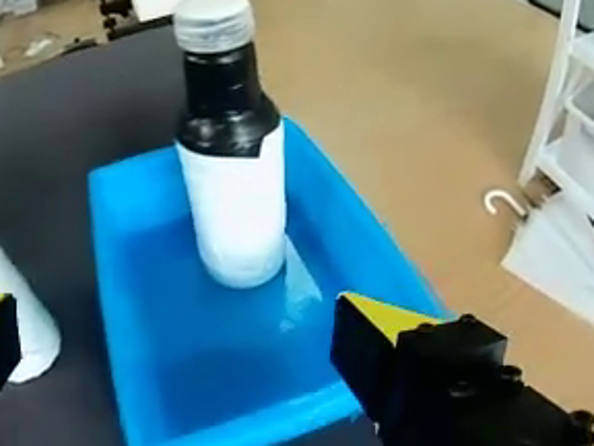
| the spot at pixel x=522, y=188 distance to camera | 146.7 cm |
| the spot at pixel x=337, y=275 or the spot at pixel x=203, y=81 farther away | the spot at pixel x=337, y=275 |
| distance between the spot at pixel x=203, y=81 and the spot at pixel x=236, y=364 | 18.1 cm |
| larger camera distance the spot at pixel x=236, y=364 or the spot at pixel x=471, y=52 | the spot at pixel x=471, y=52 |
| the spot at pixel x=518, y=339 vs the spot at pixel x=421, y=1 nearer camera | the spot at pixel x=518, y=339 |
